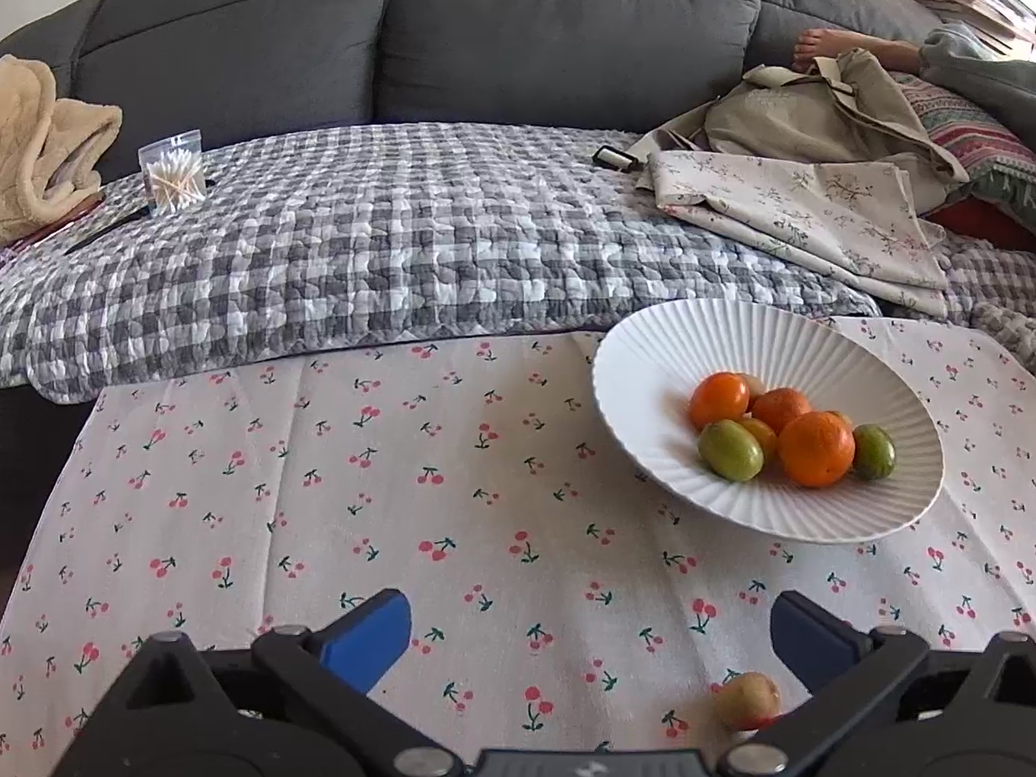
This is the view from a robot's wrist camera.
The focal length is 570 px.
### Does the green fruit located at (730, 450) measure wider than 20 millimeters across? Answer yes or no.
yes

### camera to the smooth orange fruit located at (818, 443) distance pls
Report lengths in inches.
11.0

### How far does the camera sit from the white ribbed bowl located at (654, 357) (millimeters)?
344

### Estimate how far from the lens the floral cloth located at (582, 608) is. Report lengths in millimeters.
246

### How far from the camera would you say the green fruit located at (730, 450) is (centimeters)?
28.0

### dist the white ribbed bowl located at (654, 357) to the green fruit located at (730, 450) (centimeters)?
9.2

